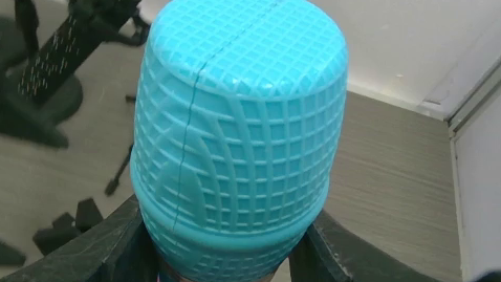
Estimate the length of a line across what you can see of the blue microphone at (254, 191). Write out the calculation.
Actual size ≈ 4.4 cm
Opposite edges: (131, 176), (324, 200)
Size in pixels = √((324 − 131)² + (200 − 176)²) = 194 px
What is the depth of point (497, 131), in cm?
68.2
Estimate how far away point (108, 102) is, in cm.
66.3
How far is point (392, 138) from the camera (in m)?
0.732
